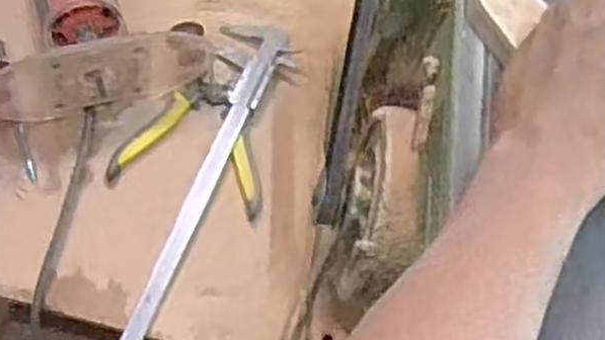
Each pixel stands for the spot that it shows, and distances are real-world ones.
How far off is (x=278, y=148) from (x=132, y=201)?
136 mm

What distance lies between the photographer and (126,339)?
607 millimetres

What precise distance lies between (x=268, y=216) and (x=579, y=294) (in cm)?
32.7

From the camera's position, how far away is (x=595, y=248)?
407 mm

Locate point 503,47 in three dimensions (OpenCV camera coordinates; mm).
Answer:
(104, -65, 441)

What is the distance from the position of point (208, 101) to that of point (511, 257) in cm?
43.3

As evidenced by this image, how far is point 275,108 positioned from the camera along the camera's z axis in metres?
0.71

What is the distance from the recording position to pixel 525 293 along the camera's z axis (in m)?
0.32

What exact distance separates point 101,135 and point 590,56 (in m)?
0.42

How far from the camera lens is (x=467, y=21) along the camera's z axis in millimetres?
455

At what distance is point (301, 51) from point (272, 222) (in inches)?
6.76

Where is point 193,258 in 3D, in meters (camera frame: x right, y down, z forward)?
(-0.091, 0.073, 0.646)

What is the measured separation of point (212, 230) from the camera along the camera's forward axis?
2.163ft

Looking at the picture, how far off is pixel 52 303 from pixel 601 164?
421 mm

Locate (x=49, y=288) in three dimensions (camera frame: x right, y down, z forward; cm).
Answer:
(-20.2, 9.5, 61.1)

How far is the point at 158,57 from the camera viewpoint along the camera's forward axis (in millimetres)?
689

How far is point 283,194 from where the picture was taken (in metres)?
0.69

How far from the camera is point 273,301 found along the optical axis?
2.117 ft
